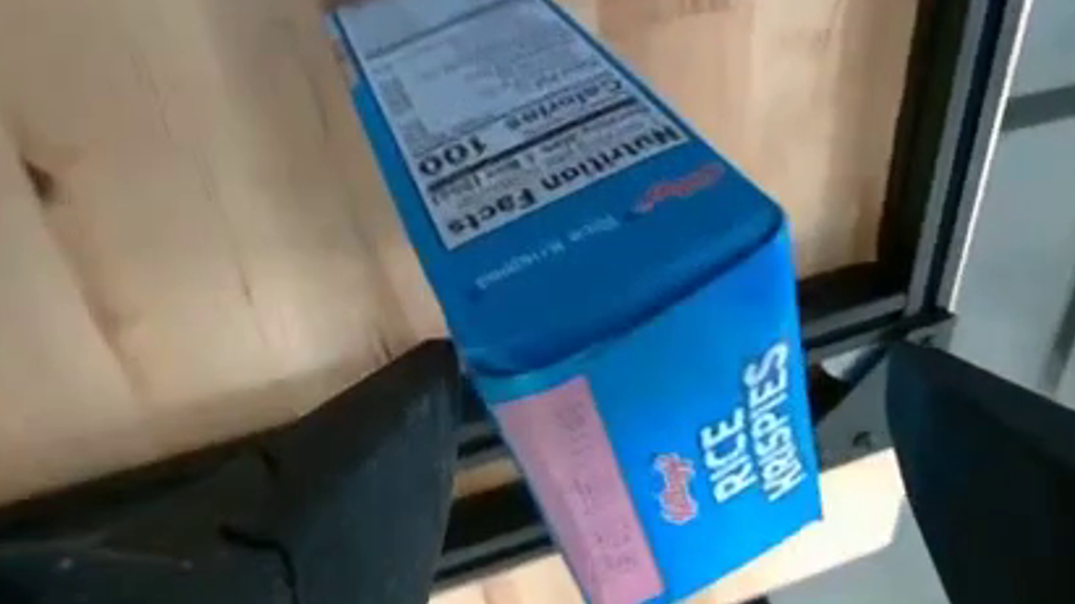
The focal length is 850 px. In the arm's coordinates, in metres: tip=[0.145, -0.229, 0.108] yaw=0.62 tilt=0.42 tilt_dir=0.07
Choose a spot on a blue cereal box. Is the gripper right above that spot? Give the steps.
Blue cereal box: at (566, 260)
Where the gripper would land: (687, 377)
Offset right in the image ≈ -0.013 m
Offset up in the image ≈ 0.015 m
Image right, in the arm's axes = (cos(yaw), sin(yaw)) = (cos(0.62), sin(0.62)) = (0.814, 0.581)
Image up, in the arm's axes = (-sin(yaw), cos(yaw)) = (-0.581, 0.814)
Move = offset right × image right + offset up × image up = -0.013 × (0.814, 0.581) + 0.015 × (-0.581, 0.814) = (-0.019, 0.005) m
Target = tip + move = (0.145, -0.229) + (-0.019, 0.005) = (0.126, -0.224) m
Distance to move = √((-0.019)² + 0.005²) = 0.01965 m
Lined up (within 0.02 m)? 0.01965 < 0.02, so yes
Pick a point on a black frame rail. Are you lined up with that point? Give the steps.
Black frame rail: at (984, 74)
Where the gripper would land: (687, 377)
Offset right in the image ≈ 0.145 m
Offset up in the image ≈ -0.019 m (measured parallel to the ground, though from here the point appears above the landing spot)
Image right, in the arm's axes = (cos(yaw), sin(yaw)) = (cos(0.62), sin(0.62)) = (0.814, 0.581)
Image up, in the arm's axes = (-sin(yaw), cos(yaw)) = (-0.581, 0.814)
Move = offset right × image right + offset up × image up = 0.145 × (0.814, 0.581) + (-0.019) × (-0.581, 0.814) = (0.129, 0.069) m
Target = tip + move = (0.145, -0.229) + (0.129, 0.069) = (0.274, -0.160) m
Distance to move = √(0.129² + 0.069²) = 0.146 m
Lined up (within 0.02 m)? 0.146 ≥ 0.02, so no
